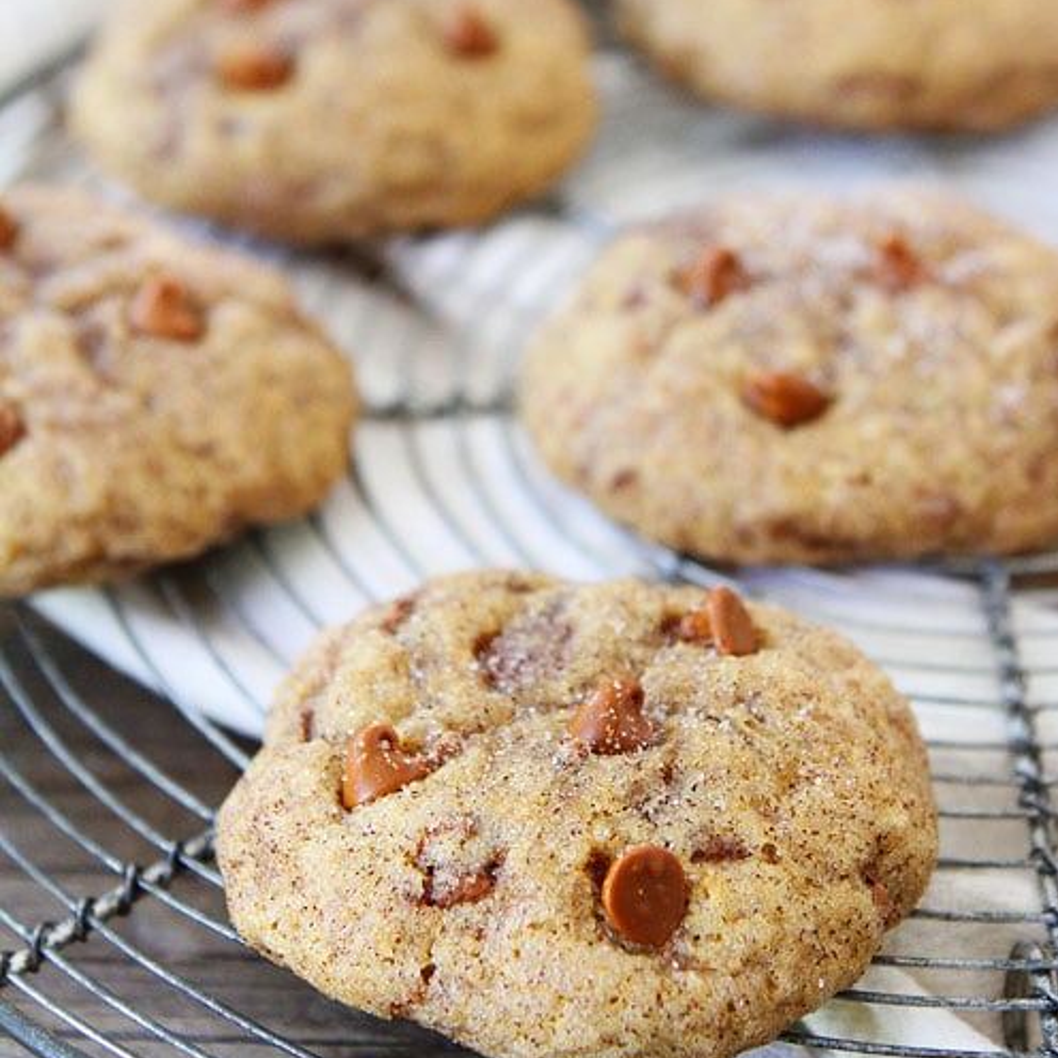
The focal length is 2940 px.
Seen from the camera, the golden brown cookie @ x=583, y=820 lies at a depth of 29.4cm.
